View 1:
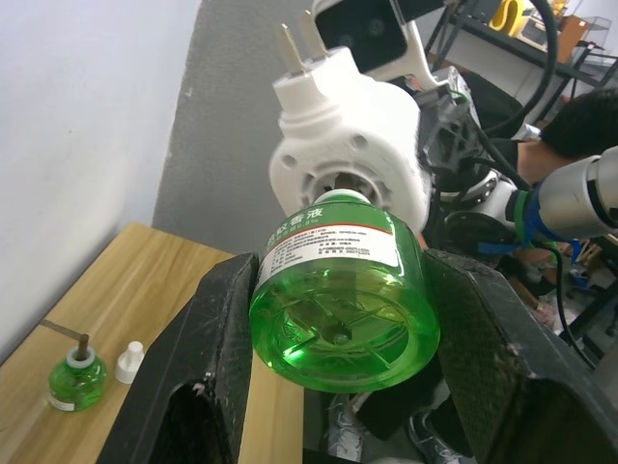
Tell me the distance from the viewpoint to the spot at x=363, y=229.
9 cm
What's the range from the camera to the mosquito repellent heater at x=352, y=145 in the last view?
12 cm
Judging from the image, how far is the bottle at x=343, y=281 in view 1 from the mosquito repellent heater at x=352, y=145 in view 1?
6 cm
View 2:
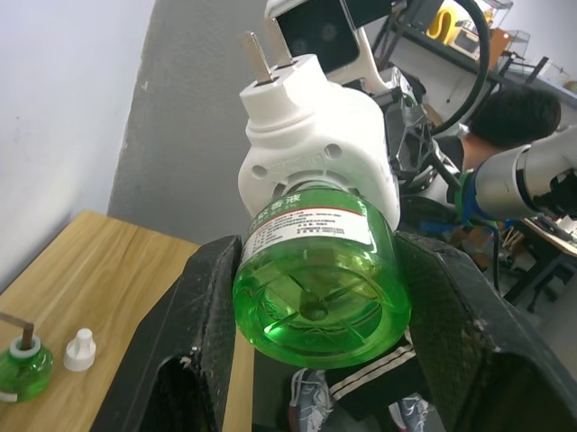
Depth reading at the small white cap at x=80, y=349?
34 cm
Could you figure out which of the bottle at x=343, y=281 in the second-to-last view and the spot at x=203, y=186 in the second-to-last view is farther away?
The spot at x=203, y=186 in the second-to-last view
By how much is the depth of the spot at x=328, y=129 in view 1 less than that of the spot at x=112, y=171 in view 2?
57 cm
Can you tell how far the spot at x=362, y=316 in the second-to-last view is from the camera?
8 cm
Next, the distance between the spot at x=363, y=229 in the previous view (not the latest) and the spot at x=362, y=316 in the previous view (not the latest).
2 cm
